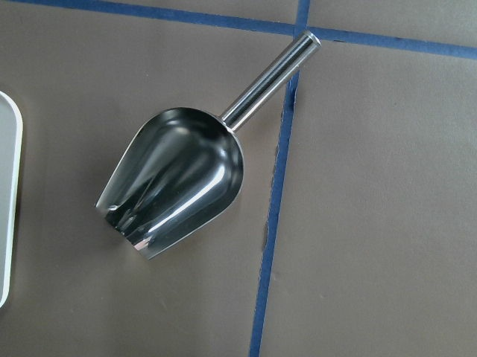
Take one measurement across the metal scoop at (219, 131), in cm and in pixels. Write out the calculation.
Actual size ~ 23.8 cm
Edge pixels: (120, 231), (315, 36)
Size in pixels = sqrt((315 - 120)**2 + (231 - 36)**2) = 276 px
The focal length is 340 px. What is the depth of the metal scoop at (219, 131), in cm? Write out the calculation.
Depth = focal length * actual size / size in pixels = 340 * 23.8 / 276 = 29.3 cm
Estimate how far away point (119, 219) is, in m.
0.315
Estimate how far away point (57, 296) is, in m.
0.336
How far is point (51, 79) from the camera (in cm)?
31.9
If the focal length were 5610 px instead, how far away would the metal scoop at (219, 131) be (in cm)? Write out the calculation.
Depth = focal length * actual size / size in pixels = 5610 * 23.8 / 276 = 483.8 cm
